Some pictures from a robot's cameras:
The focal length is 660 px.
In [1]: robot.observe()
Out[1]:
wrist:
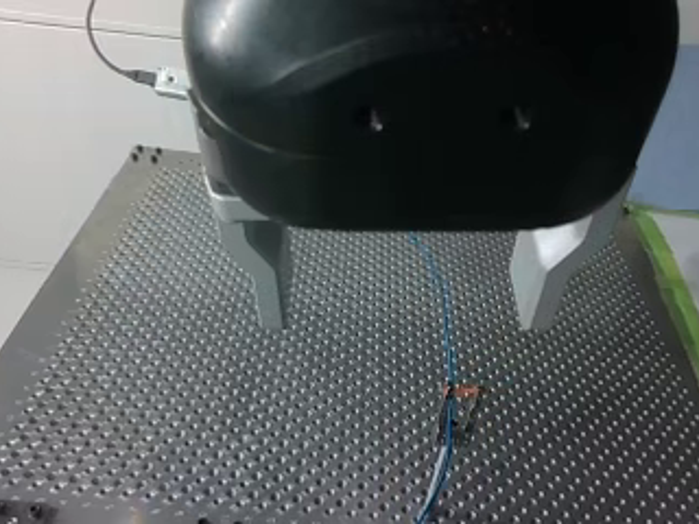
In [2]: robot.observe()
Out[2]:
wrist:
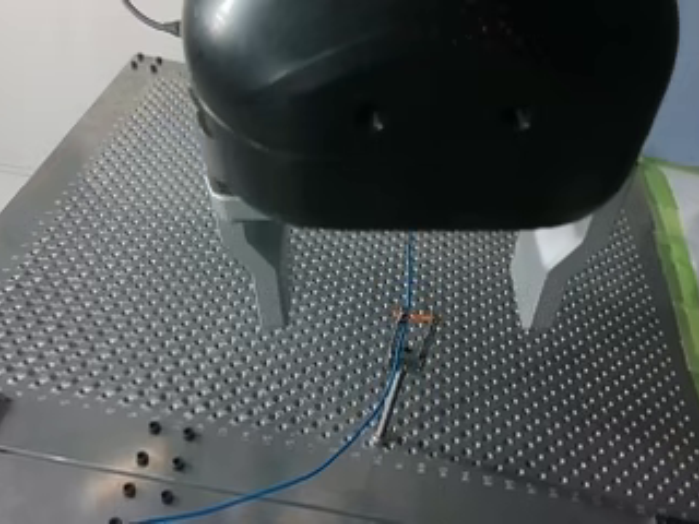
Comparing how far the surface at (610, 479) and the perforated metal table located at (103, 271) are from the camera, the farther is the perforated metal table located at (103, 271).
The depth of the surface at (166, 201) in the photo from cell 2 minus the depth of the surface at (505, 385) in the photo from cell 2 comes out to 14.4 centimeters.
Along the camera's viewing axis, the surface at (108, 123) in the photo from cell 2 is 92.2 centimeters out.
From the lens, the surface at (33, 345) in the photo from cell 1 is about 72.1 centimeters away.
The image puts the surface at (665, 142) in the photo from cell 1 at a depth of 121.0 centimeters.
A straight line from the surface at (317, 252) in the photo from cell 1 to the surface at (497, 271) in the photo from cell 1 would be 25.0 centimeters long.
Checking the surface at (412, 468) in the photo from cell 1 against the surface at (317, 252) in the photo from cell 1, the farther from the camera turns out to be the surface at (317, 252) in the photo from cell 1.
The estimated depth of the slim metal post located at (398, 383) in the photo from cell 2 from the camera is 57.8 centimeters.
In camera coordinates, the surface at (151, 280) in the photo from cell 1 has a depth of 83.1 centimeters.
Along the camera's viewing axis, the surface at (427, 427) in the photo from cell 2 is 61.9 centimeters out.
